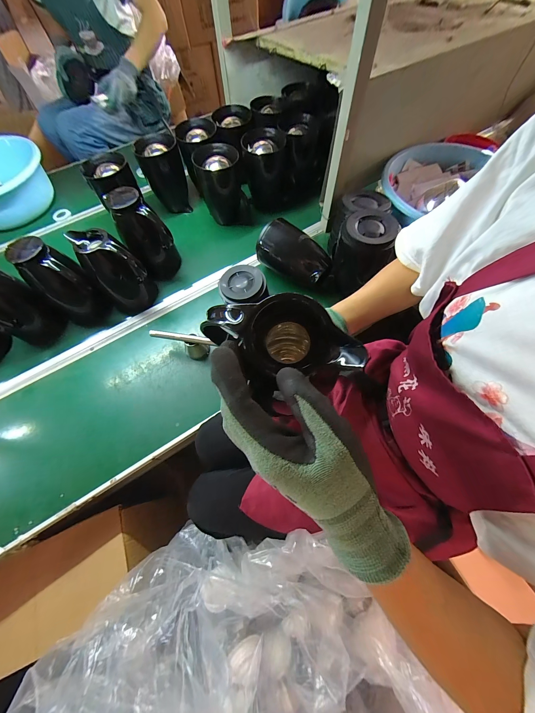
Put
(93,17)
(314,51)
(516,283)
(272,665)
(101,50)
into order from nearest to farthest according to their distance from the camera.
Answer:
(516,283) → (272,665) → (314,51) → (93,17) → (101,50)

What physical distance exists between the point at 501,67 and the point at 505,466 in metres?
1.22

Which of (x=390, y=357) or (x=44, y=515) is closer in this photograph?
(x=390, y=357)

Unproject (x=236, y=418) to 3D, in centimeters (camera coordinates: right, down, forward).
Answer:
(-2.1, 4.3, 17.3)

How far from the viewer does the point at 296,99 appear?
2.632 ft

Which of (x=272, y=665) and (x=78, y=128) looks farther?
(x=78, y=128)

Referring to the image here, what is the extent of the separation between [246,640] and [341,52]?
53.05 inches

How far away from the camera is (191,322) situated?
2.340ft

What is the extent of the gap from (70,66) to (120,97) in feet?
0.88

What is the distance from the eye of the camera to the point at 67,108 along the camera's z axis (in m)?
0.95

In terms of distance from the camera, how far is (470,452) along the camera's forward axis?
218 mm

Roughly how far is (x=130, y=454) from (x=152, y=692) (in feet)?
1.26

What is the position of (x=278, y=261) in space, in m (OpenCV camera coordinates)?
(0.030, -0.262, 0.690)

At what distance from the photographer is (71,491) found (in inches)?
20.94

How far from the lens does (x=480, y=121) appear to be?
0.89 meters

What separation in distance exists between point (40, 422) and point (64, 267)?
37.7cm

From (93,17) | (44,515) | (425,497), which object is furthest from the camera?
(93,17)

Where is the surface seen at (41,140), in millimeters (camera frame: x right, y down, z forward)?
(-1121, -1074, 1238)

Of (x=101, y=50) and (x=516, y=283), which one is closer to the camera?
(x=516, y=283)

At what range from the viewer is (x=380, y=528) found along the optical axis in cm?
16.6

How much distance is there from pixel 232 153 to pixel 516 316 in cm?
81.7

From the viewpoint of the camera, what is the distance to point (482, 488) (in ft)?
0.71

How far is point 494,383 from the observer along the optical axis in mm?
204
